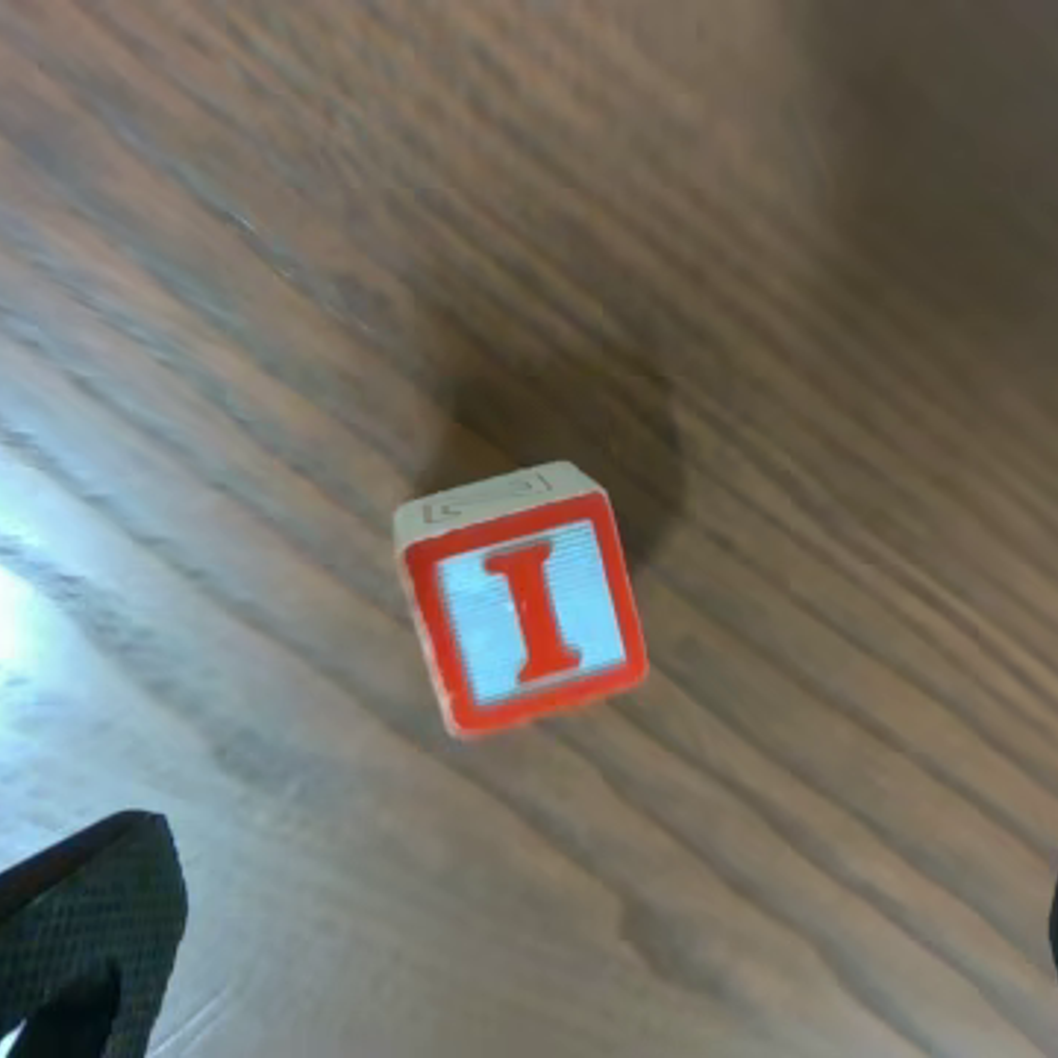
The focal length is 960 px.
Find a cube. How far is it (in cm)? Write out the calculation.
Position in the image: (515, 568)
Endpoints: (419, 625), (626, 567)
Span in pixels = √((626 - 419)² + (625 - 567)²) = 215 px
Actual span ≈ 3.0 cm
Depth = focal length · actual span / span in pixels = 960 · 3.0 / 215 = 13.4 cm
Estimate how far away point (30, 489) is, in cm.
14.5
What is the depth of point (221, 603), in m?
0.15
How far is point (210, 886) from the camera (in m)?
0.16
